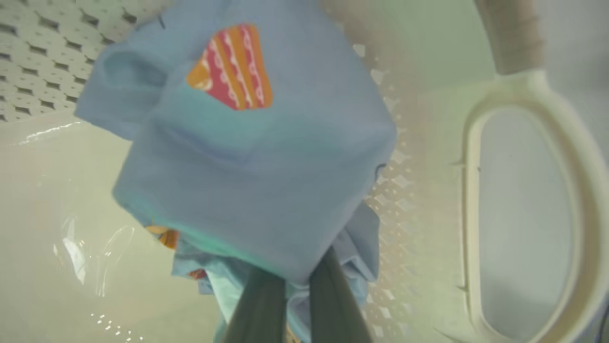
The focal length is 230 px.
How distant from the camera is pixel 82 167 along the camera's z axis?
5.87 inches

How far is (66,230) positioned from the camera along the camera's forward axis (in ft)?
0.494

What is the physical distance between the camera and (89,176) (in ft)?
0.501

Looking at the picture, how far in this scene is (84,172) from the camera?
151mm
